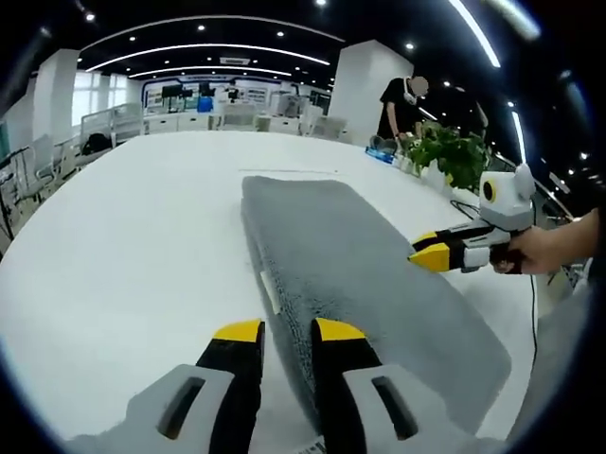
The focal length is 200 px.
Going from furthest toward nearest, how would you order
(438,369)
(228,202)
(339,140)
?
(339,140) > (228,202) > (438,369)

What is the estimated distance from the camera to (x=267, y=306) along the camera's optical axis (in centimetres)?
13.9

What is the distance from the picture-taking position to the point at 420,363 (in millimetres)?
92

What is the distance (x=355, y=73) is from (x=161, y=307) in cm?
407.7

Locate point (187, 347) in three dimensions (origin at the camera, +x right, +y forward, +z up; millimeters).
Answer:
(-69, 96, -74)

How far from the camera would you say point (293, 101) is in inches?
117.15

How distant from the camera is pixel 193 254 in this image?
0.540ft

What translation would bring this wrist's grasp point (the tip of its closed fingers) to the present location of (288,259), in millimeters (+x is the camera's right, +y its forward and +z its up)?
(-4, 27, 28)

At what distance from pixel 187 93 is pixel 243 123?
11.752 feet

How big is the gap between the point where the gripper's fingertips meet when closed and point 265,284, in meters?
0.034

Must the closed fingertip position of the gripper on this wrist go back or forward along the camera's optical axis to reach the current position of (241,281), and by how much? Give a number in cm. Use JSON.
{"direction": "forward", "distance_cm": 3.0}

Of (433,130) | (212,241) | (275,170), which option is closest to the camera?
(212,241)

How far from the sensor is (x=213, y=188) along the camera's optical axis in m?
0.283

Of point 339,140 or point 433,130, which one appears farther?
point 339,140

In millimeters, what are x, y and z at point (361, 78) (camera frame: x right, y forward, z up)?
(1111, 2627, 2630)

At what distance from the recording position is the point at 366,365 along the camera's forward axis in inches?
2.43

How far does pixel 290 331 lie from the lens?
111 mm

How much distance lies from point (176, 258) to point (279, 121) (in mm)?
2674

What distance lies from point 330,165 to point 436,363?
520mm

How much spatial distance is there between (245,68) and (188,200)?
6698 mm

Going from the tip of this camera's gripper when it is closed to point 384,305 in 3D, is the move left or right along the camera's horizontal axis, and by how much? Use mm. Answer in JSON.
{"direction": "right", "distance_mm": 68}

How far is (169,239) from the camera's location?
0.566ft

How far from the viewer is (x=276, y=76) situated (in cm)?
486.2

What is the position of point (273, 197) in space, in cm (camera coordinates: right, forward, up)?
(-2.7, 22.3, 3.7)

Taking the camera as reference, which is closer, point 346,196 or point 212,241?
point 212,241

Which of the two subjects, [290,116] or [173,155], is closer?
[173,155]

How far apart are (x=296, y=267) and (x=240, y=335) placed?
0.236 ft
